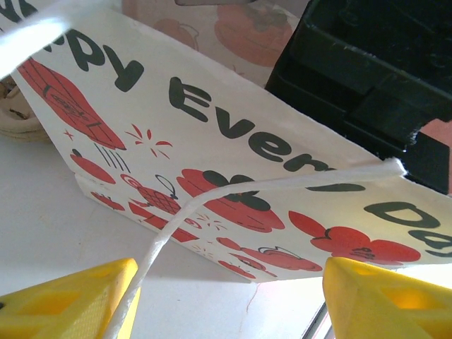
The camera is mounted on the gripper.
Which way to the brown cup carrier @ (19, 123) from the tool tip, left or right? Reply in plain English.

Easy: left.

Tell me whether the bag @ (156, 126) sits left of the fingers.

Yes.

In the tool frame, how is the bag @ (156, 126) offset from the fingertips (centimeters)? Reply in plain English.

You'd move 3.1 cm left, 3.7 cm up and 4.4 cm forward.

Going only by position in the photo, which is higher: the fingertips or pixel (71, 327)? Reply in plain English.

The fingertips are higher in the photo.

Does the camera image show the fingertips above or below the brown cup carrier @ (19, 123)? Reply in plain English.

In the camera image, the fingertips are below the brown cup carrier @ (19, 123).

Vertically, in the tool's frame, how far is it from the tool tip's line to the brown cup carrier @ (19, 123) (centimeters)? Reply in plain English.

0.4 cm up.

